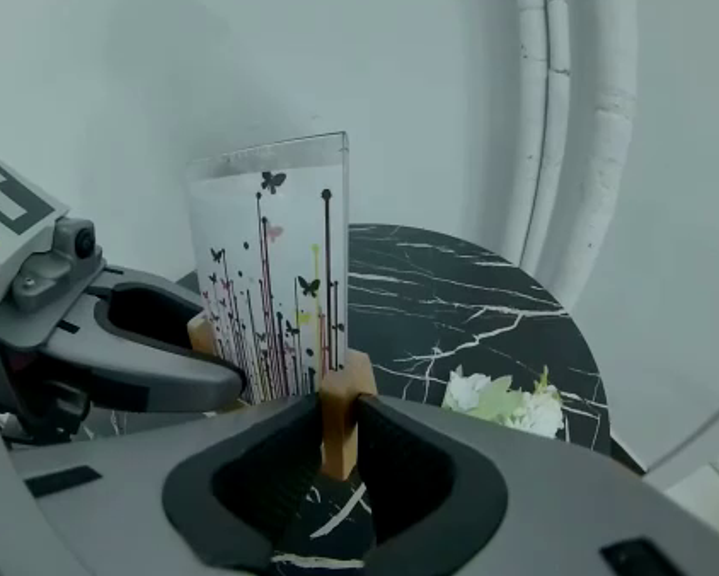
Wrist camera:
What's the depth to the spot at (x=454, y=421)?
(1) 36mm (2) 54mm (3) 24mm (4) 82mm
4
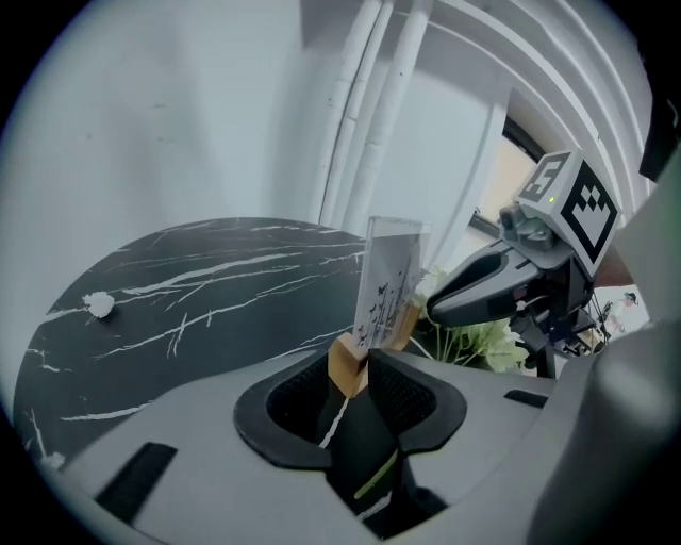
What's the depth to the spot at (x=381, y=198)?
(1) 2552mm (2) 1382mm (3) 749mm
3
